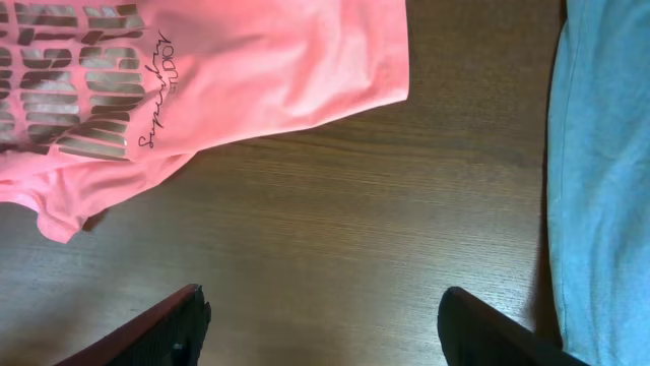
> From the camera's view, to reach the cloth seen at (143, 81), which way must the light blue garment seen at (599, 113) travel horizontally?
left
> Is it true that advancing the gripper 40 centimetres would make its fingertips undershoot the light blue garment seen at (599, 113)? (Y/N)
N.
